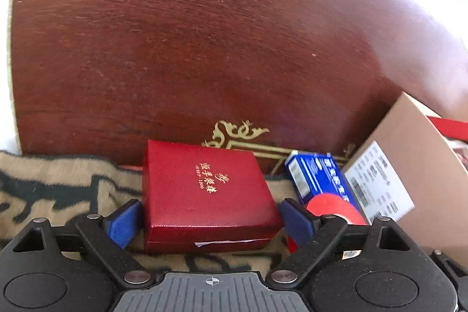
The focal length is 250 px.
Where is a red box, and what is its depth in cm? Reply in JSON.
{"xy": [203, 194], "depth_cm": 12.7}
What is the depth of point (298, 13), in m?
0.139
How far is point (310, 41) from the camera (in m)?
0.155
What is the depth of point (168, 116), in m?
0.174
